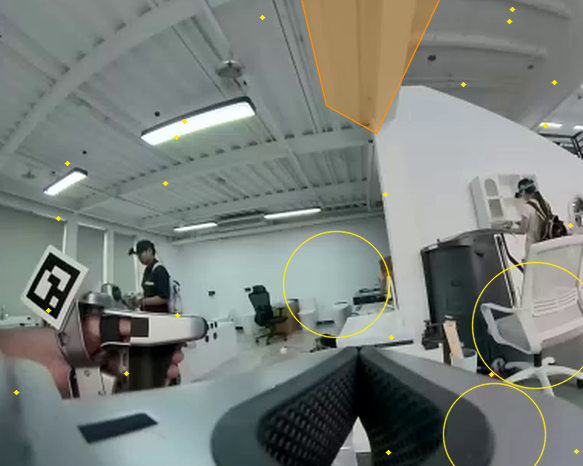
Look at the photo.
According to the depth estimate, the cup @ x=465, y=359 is 0.47 m from the camera.
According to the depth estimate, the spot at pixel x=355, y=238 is 5.26 m from the camera.
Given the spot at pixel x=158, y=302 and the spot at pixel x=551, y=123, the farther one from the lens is the spot at pixel x=551, y=123.
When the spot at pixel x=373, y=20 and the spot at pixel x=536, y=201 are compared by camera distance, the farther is the spot at pixel x=536, y=201.
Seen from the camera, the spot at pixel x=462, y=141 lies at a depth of 2.53 m.
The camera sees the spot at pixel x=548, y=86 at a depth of 2.96 m.
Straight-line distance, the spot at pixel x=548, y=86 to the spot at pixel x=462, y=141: 4.65 m.
